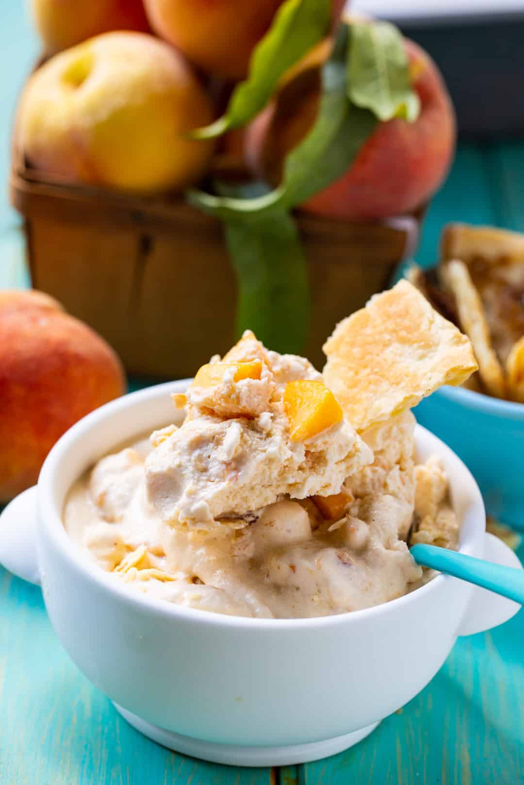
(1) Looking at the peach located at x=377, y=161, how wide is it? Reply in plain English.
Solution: The peach located at x=377, y=161 is approximately 7.3 cm in width.
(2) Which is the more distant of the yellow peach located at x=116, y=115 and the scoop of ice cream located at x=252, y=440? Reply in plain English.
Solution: Given the yellow peach located at x=116, y=115 and the scoop of ice cream located at x=252, y=440, the farther one from the lens is the yellow peach.
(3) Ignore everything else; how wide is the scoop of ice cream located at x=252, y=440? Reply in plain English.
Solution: Measured across, the scoop of ice cream located at x=252, y=440 comes to 5.2 cm.
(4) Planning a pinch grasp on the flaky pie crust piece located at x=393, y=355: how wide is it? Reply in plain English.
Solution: The flaky pie crust piece located at x=393, y=355 has a width of 3.6 cm.
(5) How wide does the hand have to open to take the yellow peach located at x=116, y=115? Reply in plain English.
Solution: The real-world width of the yellow peach located at x=116, y=115 is close to 6.5 cm.
